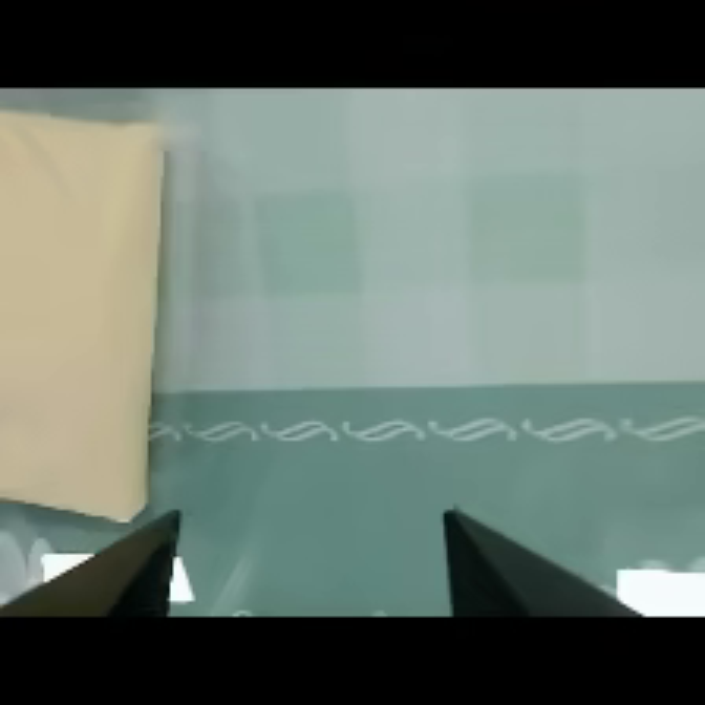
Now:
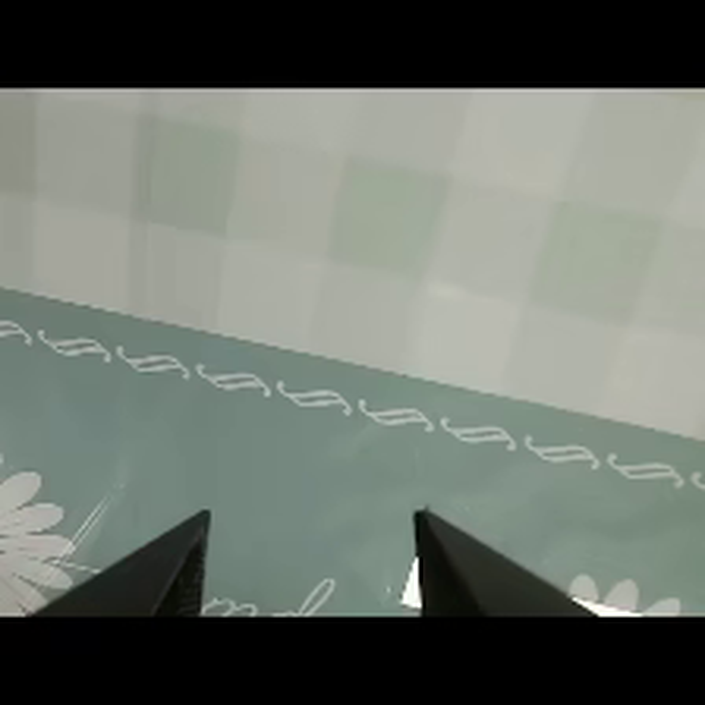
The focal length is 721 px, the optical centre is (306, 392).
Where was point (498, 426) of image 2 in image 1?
[492, 415]
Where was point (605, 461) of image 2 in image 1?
[620, 428]
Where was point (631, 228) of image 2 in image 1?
[563, 176]
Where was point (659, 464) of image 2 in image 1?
[683, 419]
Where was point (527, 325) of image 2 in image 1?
[488, 304]
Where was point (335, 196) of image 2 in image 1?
[260, 226]
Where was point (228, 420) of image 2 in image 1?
[226, 466]
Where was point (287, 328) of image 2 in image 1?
[255, 365]
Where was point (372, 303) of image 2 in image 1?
[327, 320]
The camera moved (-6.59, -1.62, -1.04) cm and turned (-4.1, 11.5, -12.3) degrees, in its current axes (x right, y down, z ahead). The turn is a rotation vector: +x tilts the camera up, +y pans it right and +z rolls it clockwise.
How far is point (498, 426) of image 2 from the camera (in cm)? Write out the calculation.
Same point in image 1: (492, 415)
Lens distortion: small
With the camera's turn undone = (492, 415) rotated by (4.1, -11.5, 12.3) degrees = (341, 386)
Shift in x = 341 - 498 = -157 px
Pixels from centre = 341 - 306 = 35 px
Depth = (focal length · move right - pixels from centre · move ahead) / shift = (721 · (-6.59) - 35 · (-1.04)) / (-157) = (-4751.39 - (-36.4)) / (-157) = -4714.99 / (-157) = 30.0 cm
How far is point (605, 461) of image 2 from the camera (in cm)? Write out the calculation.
Same point in image 1: (620, 428)
Lens distortion: small
With the camera's turn undone = (620, 428) rotated by (4.1, -11.5, 12.3) degrees = (452, 423)
Shift in x = 452 - 605 = -153 px
Pixels from centre = 452 - 306 = 146 px
Depth = (focal length · move right - pixels from centre · move ahead) / shift = (721 · (-6.59) - 146 · (-1.04)) / (-153) = (-4751.39 - (-151.84)) / (-153) = -4599.55 / (-153) = 30.1 cm
